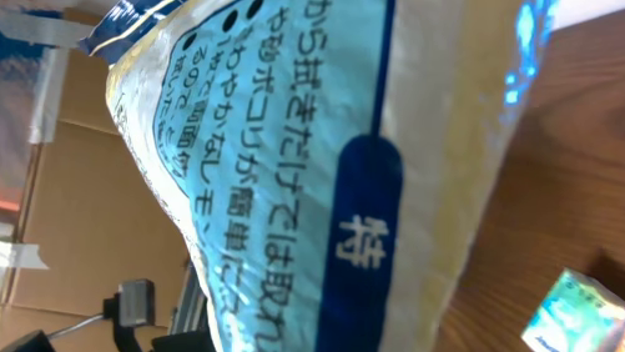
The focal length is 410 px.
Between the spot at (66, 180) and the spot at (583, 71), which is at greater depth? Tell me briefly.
The spot at (66, 180) is farther.
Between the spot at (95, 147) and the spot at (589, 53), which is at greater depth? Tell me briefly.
The spot at (95, 147) is farther.
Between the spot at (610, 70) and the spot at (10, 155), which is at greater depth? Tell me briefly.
The spot at (10, 155) is farther.
